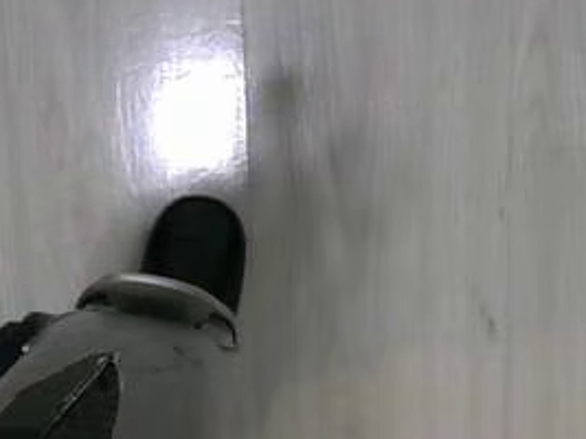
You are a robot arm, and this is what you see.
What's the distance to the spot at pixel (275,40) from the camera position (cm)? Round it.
60 cm
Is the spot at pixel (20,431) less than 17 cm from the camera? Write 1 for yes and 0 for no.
1
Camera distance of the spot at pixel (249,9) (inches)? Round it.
24 in
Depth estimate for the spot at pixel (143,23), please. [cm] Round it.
60 cm
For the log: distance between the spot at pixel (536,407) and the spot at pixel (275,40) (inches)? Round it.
13 in
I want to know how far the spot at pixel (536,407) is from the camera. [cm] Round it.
65 cm
